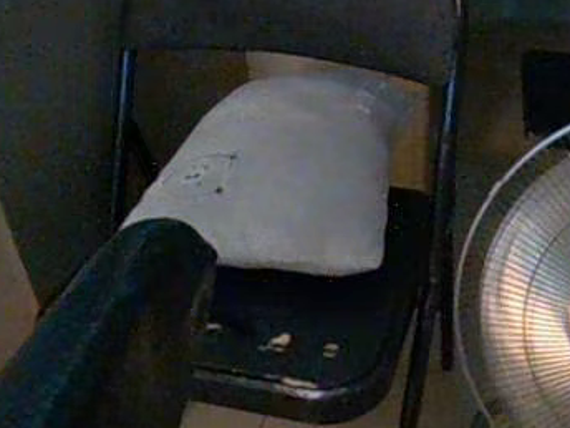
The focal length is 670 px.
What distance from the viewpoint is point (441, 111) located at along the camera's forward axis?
686mm

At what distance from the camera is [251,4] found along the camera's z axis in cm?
75.9

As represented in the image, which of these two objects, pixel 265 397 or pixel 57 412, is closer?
pixel 57 412

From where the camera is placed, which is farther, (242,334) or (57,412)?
(242,334)

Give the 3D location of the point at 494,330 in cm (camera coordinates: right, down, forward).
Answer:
(22.3, 12.4, 69.5)

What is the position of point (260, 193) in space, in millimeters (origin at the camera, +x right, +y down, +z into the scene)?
(-22, -21, 681)

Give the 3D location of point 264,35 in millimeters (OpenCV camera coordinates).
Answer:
(-22, -201, 761)

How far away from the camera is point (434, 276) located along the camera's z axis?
0.681m

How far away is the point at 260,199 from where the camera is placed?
2.212ft

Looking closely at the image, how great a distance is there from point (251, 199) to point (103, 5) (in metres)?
0.332

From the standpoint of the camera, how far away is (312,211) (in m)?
0.656

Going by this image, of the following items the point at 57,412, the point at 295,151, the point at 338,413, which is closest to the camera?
the point at 57,412

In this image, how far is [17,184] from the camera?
0.750m

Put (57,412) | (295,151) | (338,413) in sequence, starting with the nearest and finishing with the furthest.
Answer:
(57,412) < (338,413) < (295,151)

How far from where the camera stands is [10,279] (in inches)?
31.88

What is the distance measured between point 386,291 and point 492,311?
0.412ft

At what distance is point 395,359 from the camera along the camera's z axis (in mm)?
615

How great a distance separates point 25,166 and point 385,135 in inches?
15.33

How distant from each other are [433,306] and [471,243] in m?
0.082

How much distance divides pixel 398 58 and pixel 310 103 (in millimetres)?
124

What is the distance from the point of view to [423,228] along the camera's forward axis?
0.733 meters

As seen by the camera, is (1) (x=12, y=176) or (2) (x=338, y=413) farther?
(1) (x=12, y=176)

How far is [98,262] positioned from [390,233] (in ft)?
2.167
